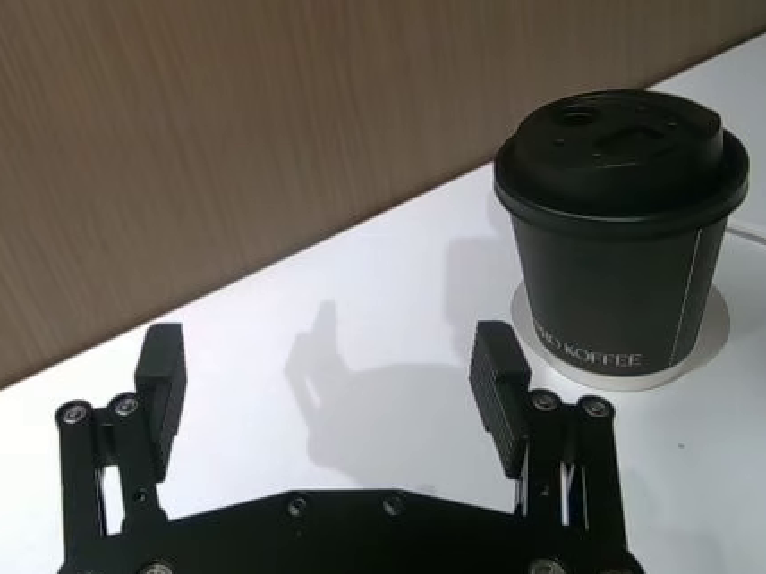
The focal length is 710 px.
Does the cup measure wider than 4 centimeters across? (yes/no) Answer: Yes
